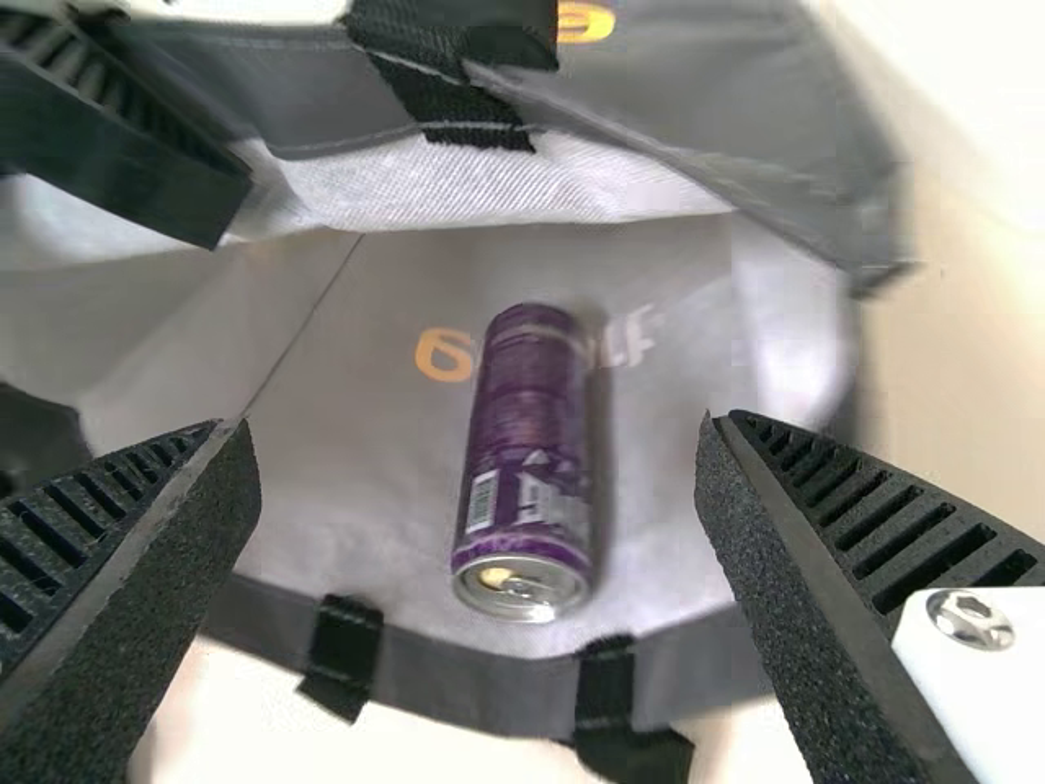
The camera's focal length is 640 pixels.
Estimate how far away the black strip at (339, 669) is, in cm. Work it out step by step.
True size ≈ 4.3 cm
Endpoints: (329, 709), (357, 601)
Apparent size = √((357 - 329)² + (709 - 601)²) = 112 px
Distance = focal length · true size / apparent size = 640 · 4.3 / 112 = 24.6 cm
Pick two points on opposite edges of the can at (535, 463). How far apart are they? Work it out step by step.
True size ≈ 5.7 cm
Endpoints: (466, 463), (586, 463)
Apparent size = 586 - 466 = 120 px
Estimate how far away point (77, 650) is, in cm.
6.4
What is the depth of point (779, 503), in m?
0.086
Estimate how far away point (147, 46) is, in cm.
15.9
